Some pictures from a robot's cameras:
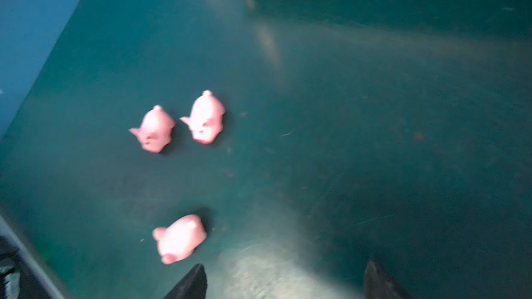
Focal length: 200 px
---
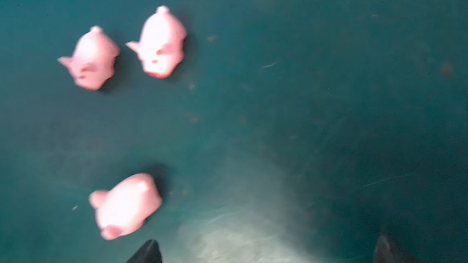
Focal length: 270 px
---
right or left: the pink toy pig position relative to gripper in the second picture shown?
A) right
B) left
B
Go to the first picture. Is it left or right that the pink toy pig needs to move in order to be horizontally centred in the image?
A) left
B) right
B
